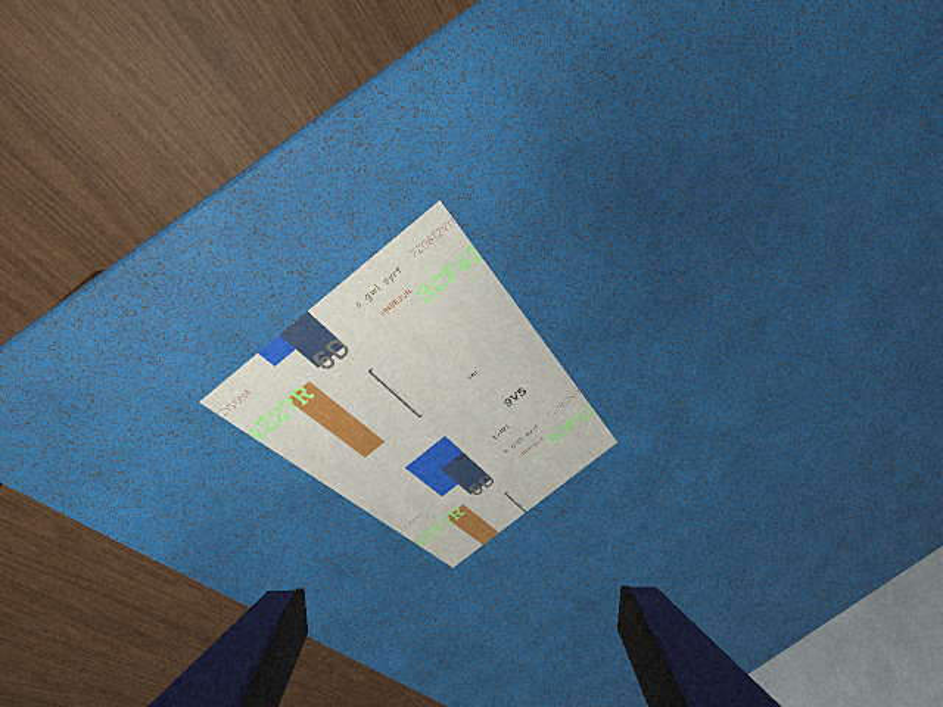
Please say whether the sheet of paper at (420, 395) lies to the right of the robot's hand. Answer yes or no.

No

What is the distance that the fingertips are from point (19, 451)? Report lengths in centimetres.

35.8 centimetres from the fingertips.

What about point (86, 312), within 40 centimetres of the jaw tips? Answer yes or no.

Yes

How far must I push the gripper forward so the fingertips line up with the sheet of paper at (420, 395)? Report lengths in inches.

It's 11.1 inches.

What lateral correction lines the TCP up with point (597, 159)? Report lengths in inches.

My estimate is 3.6 inches right.

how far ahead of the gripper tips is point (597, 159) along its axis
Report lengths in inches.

10.7 inches.

